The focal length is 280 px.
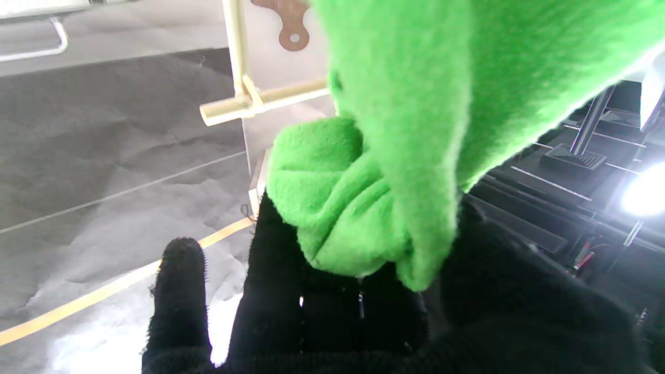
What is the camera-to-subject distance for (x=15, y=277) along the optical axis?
1.211 feet

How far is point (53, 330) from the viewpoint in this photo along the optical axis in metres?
0.414

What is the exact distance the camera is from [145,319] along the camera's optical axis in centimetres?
50.1

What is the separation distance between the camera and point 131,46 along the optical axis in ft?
1.194

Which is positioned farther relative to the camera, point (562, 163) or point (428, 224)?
point (562, 163)

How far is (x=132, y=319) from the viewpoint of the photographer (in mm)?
485

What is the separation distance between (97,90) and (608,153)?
487.9cm

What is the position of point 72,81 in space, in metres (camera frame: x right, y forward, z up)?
(-0.309, 0.343, 0.134)

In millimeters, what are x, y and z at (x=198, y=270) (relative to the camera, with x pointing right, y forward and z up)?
(-48, 108, -31)

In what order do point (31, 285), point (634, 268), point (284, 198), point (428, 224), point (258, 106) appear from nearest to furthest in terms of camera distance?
1. point (428, 224)
2. point (284, 198)
3. point (258, 106)
4. point (31, 285)
5. point (634, 268)

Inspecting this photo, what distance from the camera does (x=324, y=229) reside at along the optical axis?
88 mm

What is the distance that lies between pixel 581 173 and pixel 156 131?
4.398m

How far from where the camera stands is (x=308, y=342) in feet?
0.301

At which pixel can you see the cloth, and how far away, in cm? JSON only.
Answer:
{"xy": [374, 197], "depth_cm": 7.9}

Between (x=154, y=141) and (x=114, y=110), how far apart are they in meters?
0.061

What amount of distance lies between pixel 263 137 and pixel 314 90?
0.288m

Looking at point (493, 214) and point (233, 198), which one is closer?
point (233, 198)

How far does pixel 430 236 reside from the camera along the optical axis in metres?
0.072
